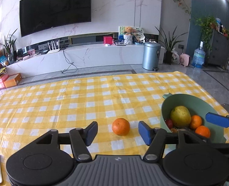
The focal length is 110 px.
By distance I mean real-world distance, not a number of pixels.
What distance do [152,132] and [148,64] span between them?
5.426 feet

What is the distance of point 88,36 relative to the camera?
1.70 meters

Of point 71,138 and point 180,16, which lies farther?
point 180,16

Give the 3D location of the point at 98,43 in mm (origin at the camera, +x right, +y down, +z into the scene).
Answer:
(-267, -823, 1763)

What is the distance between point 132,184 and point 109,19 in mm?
1954

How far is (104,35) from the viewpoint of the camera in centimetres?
173.9

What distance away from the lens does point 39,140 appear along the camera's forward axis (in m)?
0.07

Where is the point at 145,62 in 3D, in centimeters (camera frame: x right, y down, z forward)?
(46.3, -46.1, 164.0)

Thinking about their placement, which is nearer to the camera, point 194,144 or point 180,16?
point 194,144

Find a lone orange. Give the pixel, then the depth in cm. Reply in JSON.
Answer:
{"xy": [121, 126], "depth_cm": 27.8}

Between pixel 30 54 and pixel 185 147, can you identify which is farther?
pixel 30 54

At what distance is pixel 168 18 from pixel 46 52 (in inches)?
88.54

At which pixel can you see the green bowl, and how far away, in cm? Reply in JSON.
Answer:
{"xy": [171, 101], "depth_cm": 30.6}

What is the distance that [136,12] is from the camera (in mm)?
1557

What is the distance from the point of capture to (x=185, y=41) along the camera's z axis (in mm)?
1986

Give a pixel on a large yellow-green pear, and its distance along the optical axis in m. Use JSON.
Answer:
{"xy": [180, 116], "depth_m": 0.276}

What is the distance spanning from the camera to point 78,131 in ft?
0.32

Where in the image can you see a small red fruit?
(169,123)

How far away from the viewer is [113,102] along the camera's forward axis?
16.00 inches

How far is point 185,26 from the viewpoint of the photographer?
176.1cm

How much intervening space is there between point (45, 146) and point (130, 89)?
1.412ft
